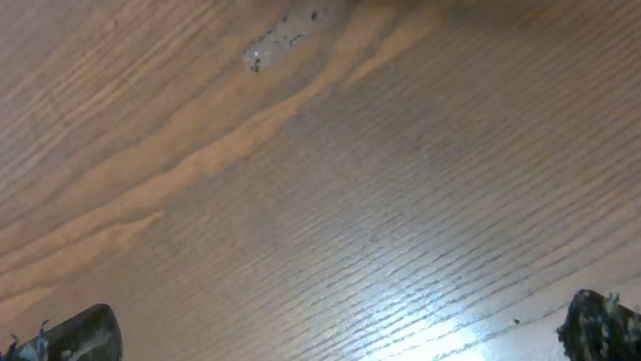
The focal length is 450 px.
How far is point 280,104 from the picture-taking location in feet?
0.849

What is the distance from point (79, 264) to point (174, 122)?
12.3 cm

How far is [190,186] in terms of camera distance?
10.98 inches

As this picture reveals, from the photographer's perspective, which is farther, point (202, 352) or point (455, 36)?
point (202, 352)

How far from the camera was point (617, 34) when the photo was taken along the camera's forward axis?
0.704ft

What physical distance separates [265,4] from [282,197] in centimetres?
11.1

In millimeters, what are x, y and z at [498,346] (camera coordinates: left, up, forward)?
(-100, -94, 246)

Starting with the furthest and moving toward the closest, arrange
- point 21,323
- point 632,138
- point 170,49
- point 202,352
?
1. point 21,323
2. point 202,352
3. point 170,49
4. point 632,138

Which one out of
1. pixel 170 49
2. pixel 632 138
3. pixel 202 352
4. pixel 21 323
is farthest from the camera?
pixel 21 323

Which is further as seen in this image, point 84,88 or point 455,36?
point 84,88

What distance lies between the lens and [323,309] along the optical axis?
0.268 m

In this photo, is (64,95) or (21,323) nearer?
(64,95)

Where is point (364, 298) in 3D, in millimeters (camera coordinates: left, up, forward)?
(-26, -70, 261)

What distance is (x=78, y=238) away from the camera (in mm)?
303

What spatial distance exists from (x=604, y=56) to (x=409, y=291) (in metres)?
0.159

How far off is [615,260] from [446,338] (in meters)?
0.099

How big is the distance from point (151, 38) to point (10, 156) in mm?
136

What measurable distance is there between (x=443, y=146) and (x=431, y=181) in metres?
0.020

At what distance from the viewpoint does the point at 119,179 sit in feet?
0.952

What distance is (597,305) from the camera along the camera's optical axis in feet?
0.273

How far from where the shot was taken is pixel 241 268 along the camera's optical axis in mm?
277

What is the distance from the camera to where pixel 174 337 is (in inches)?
11.62

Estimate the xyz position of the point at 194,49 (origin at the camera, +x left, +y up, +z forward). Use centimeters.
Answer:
(7.5, 7.8, 26.8)
